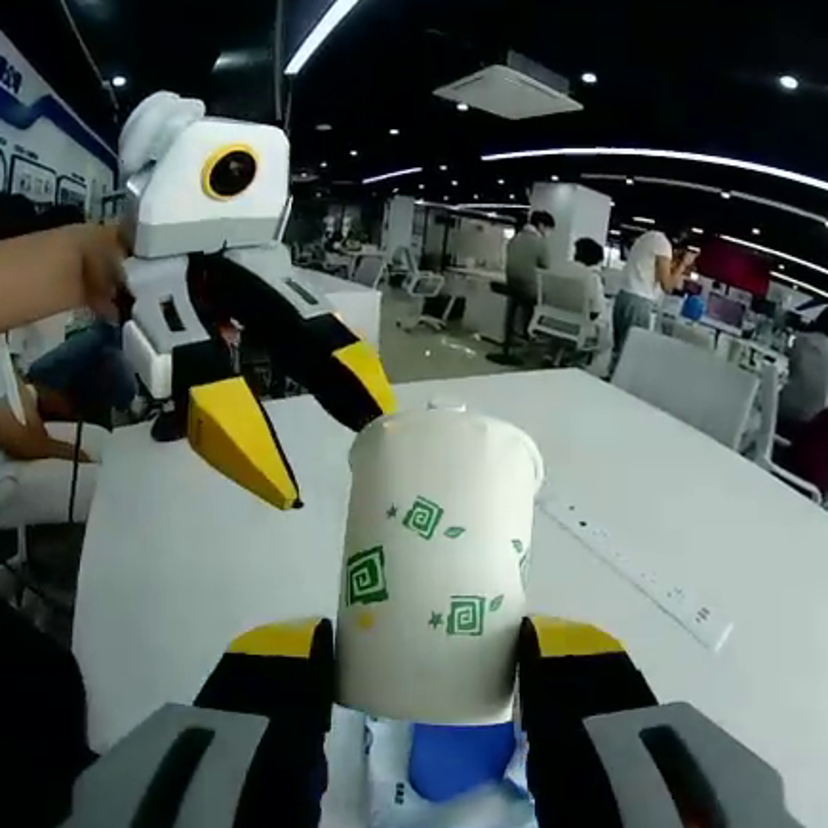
point-to-point distance the white paper cup at (448, 480)–the long white power strip at (680, 604): 45.8 centimeters
the white paper cup at (448, 480) width (real): 5.0 centimeters
measured depth of the long white power strip at (680, 604): 37.7 centimeters
